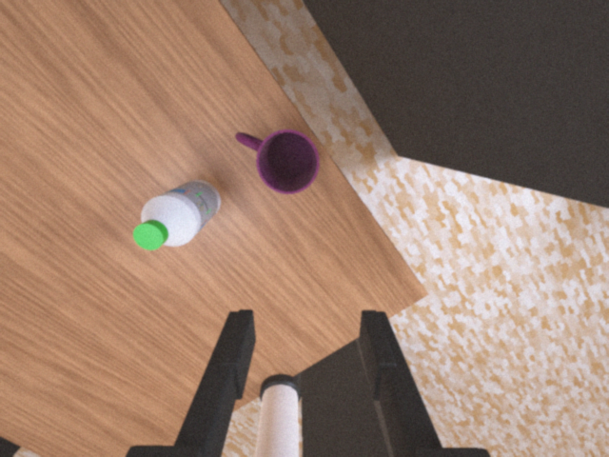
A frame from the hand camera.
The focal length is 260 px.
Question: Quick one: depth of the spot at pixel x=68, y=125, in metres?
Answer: ~0.366 metres.

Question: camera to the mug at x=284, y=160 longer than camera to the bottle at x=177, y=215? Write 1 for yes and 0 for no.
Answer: 1

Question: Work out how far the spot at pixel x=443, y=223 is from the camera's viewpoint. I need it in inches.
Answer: ~54.7 inches.

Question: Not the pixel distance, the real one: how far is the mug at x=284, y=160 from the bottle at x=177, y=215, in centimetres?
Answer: ~17.5 centimetres.

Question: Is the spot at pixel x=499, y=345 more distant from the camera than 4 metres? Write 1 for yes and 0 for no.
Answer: 0

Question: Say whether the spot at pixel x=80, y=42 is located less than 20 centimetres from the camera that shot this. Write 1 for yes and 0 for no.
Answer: 0

